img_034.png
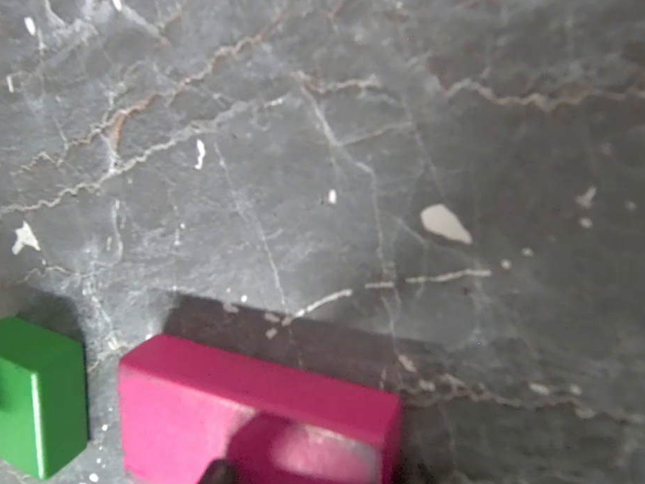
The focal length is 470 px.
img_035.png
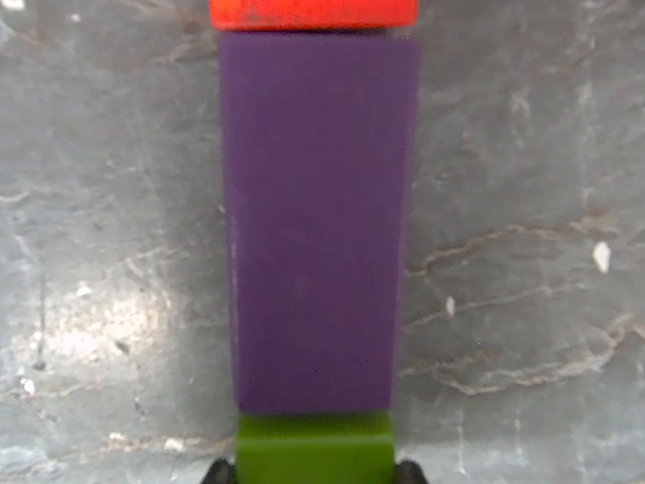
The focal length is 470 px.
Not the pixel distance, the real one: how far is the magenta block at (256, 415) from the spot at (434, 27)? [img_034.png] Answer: Looks like 7.3 centimetres.
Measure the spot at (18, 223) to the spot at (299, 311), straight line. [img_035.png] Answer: The distance is about 5.4 centimetres.
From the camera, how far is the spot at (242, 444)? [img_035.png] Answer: It's roughly 8.6 centimetres from the lens.
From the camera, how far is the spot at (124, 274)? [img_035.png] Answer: Roughly 9.2 centimetres from the viewpoint.
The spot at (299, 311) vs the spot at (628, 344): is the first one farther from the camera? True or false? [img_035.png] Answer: false
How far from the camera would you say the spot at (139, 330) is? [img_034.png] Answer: It's about 12.2 centimetres away.
